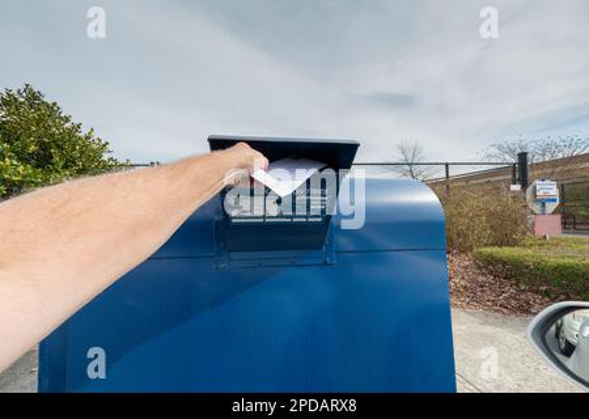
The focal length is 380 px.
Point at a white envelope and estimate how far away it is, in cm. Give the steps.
Location: (287, 174)
Endpoints: (258, 181), (325, 164)
Size in pixels = sqrt((325 - 258)^2 + (181 - 164)^2) = 69 px
Physical size ≈ 13.2 cm
Distance = focal length * physical size / size in pixels = 380 * 13.2 / 69 = 72.7 cm
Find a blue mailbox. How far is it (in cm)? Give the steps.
Location: (275, 301)
Endpoints: (39, 352), (444, 266)
Size in pixels = sqrt((444 - 39)^2 + (352 - 266)^2) = 414 px
Physical size ≈ 91.4 cm
Distance = focal length * physical size / size in pixels = 380 * 91.4 / 414 = 83.9 cm
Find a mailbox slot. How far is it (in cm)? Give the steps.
Location: (288, 210)
Endpoints: (227, 249), (352, 140)
Size in pixels = sqrt((352 - 227)^2 + (249 - 140)^2) = 166 px
Physical size ≈ 36.2 cm
Distance = focal length * physical size / size in pixels = 380 * 36.2 / 166 = 82.9 cm
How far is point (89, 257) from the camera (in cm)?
41.5
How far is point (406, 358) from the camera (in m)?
0.88
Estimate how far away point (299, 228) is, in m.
0.86
